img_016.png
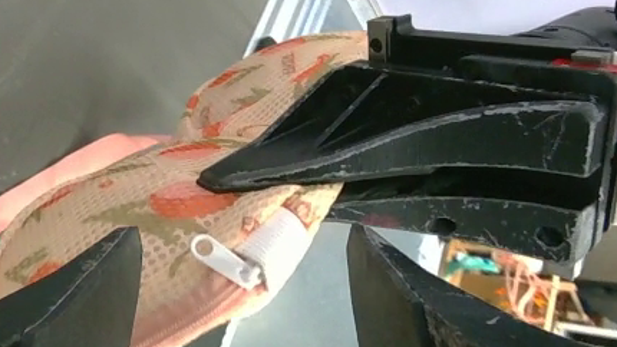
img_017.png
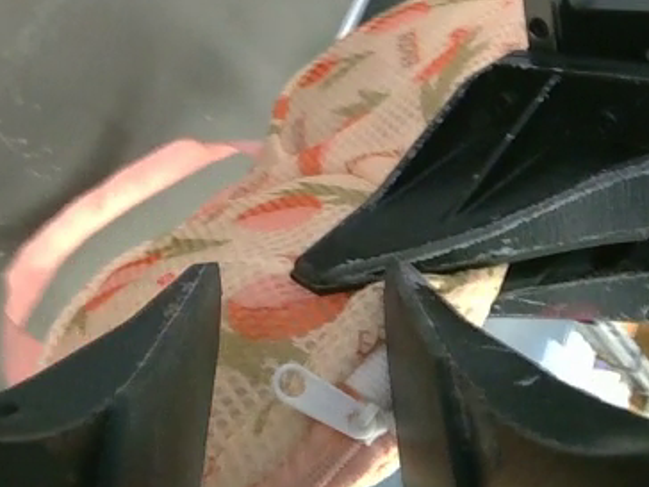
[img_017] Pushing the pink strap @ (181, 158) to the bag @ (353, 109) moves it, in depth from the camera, closer
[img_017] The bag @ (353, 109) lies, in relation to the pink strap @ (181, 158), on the right side of it in the image.
